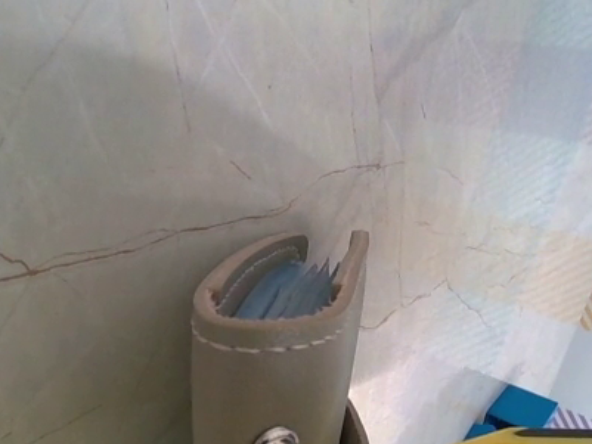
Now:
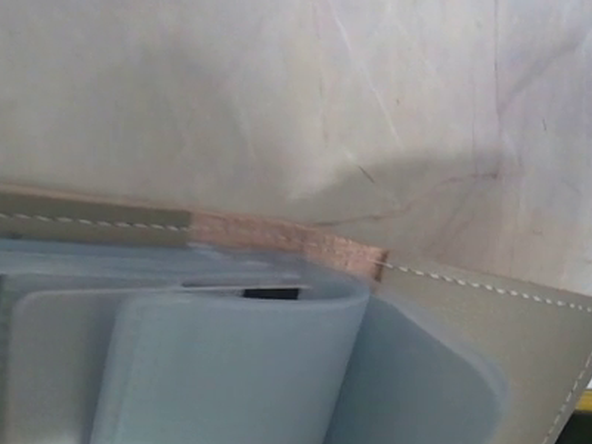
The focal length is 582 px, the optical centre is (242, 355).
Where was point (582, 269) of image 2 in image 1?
[466, 255]
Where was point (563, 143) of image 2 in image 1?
[442, 130]
